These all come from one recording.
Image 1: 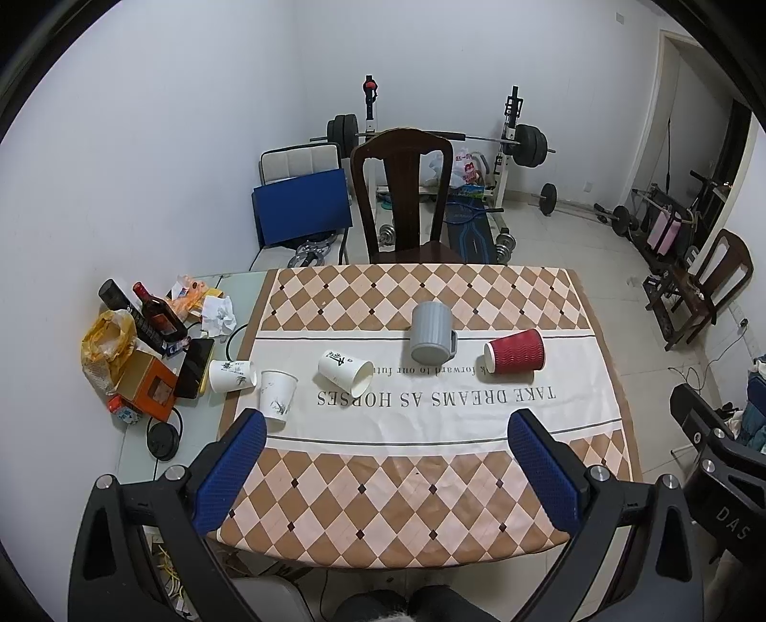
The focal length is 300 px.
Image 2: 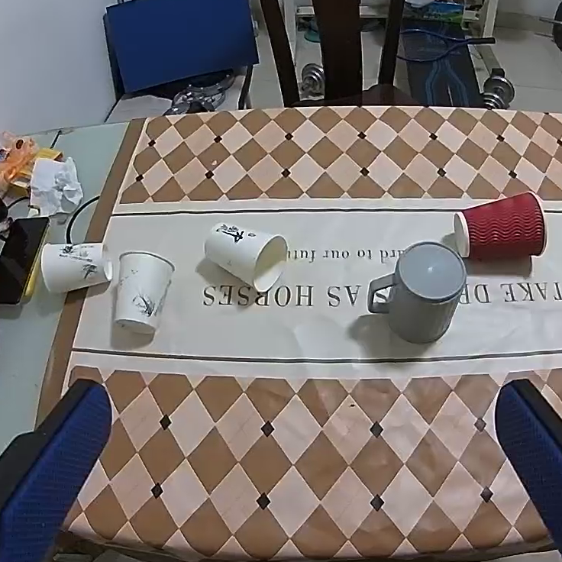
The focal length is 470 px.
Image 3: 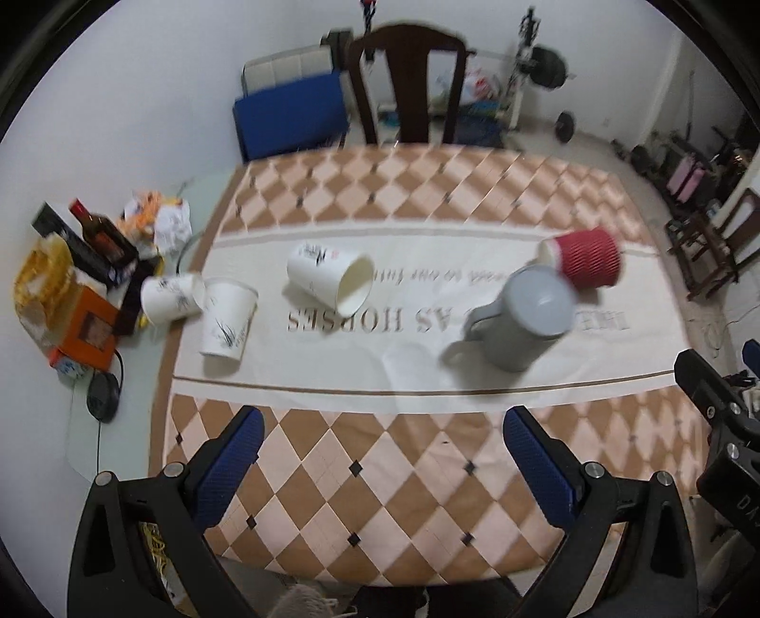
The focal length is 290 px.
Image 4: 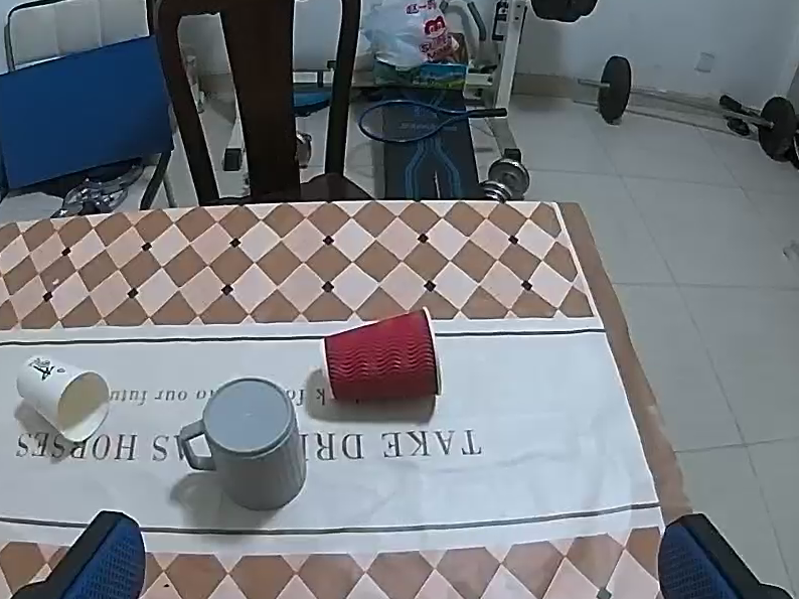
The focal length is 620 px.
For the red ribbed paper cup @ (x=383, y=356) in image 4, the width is 104 mm.
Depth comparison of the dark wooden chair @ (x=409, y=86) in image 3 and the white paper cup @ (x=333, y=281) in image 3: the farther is the dark wooden chair.
